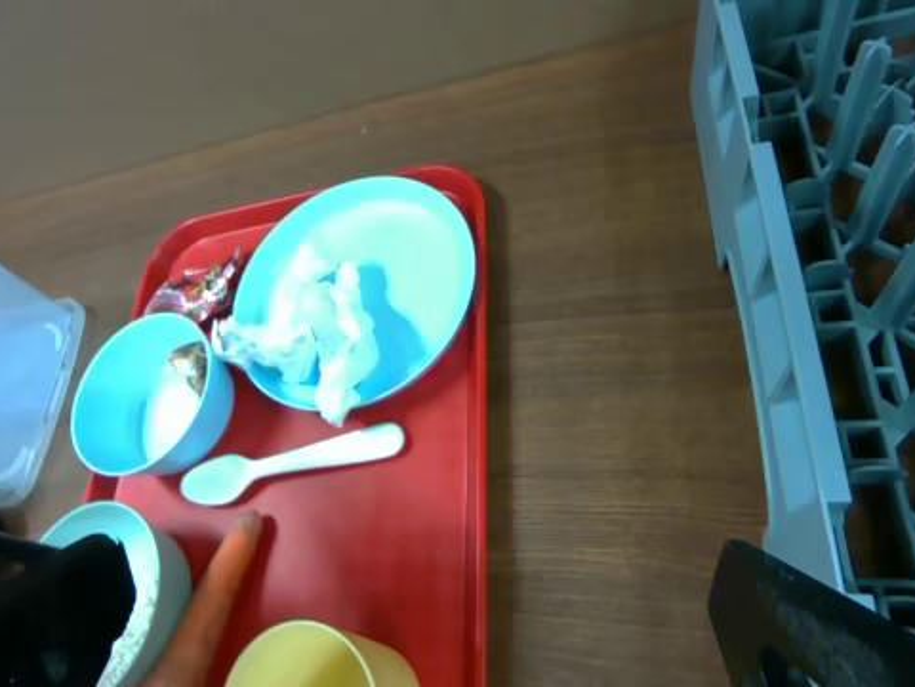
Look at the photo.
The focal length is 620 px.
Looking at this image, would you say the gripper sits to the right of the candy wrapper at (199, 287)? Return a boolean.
True
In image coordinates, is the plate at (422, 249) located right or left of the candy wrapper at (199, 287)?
Right.
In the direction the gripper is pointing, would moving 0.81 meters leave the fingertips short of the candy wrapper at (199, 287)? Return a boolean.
False
